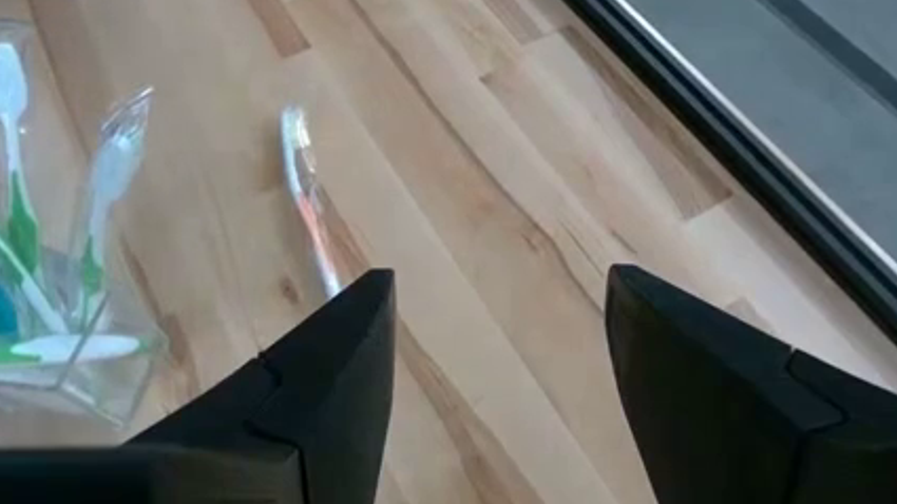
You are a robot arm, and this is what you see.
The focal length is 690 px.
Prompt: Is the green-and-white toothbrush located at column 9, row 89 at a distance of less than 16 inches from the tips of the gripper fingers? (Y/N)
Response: Y

